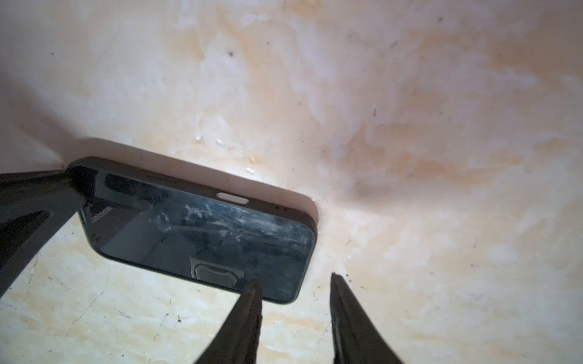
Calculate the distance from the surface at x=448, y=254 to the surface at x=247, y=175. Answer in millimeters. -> 130 millimeters
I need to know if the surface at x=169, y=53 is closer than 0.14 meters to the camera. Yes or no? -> Yes
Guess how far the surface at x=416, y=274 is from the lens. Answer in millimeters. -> 133 millimeters
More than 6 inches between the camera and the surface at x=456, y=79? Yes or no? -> No
